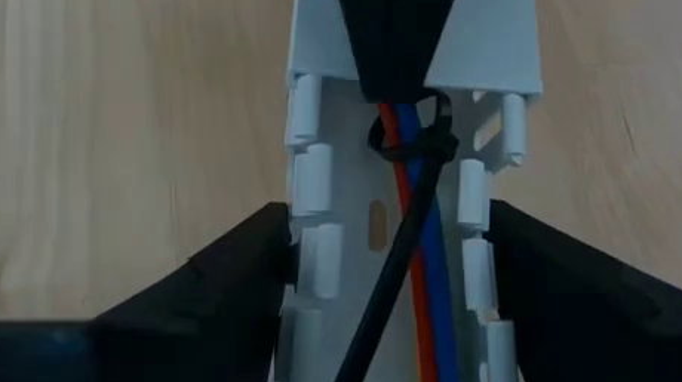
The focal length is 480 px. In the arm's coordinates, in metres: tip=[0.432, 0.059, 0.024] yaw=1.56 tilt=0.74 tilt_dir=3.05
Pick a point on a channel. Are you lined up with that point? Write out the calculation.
Channel: at (315, 59)
Spot straight below the gripper: (393, 221)
Gap right in the picture ≈ -0.018 m
Gap up in the picture ≈ 0.027 m
Picture right, in the arm's axes = (cos(yaw), sin(yaw)) = (cos(1.56), sin(1.56)) = (0.011, 1.000)
Picture up, in the arm's axes = (-sin(yaw), cos(yaw)) = (-1.000, 0.011)
Move = gap right · picture right + gap up · picture up = -0.018 · (0.011, 1.000) + 0.027 · (-1.000, 0.011) = (-0.027, -0.018) m
Target = tip + move = (0.432, 0.059) + (-0.027, -0.018) = (0.405, 0.041) m
Distance to move = √((-0.027)² + (-0.018)²) = 0.032 m
Lined up (within 0.02 m)? 0.032 ≥ 0.02, so no
